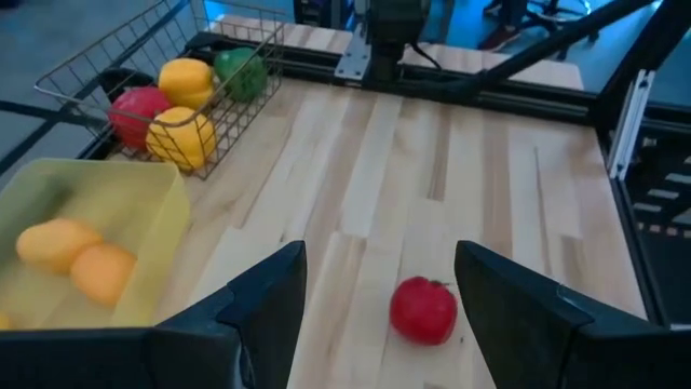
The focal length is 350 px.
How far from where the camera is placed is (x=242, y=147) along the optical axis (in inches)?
20.85

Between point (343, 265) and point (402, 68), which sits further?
point (402, 68)

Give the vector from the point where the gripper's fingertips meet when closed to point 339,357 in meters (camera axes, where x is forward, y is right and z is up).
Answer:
(0.242, -0.019, -0.141)

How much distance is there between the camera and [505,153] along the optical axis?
53.0 centimetres

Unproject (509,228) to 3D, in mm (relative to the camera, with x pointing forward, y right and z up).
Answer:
(447, 206, -39)

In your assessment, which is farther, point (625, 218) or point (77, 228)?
point (625, 218)

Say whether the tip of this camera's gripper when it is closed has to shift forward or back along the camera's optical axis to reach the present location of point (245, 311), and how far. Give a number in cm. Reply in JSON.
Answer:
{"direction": "back", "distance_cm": 4.6}

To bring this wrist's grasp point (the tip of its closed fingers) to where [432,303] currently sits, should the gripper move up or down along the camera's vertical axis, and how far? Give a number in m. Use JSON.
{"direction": "down", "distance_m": 0.077}

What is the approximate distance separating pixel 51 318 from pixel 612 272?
63.3 cm

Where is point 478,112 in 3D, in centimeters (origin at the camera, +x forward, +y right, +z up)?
(58.8, 21.9, 14.4)

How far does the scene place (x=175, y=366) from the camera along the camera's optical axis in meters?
0.041

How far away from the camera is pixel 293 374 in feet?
1.118

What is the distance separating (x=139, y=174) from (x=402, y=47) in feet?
1.413

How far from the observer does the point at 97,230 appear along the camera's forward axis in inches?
17.13

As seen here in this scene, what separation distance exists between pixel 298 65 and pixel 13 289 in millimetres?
512

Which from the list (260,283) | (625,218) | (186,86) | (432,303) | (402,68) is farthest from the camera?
(402,68)

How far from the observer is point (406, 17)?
52.1cm

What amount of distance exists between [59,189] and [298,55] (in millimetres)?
434

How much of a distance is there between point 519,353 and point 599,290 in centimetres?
41.8

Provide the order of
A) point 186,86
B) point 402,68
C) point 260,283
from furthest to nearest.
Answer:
point 402,68, point 186,86, point 260,283

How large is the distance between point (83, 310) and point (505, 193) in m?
0.531

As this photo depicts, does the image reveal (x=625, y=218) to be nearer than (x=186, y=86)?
Yes

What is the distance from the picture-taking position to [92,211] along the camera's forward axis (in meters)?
0.451

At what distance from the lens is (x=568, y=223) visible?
0.454 meters

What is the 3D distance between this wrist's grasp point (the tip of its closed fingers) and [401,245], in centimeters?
32.8

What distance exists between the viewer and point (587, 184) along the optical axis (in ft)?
1.626

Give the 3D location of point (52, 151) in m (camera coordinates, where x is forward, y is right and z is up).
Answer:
(1.683, -1.442, 0.226)
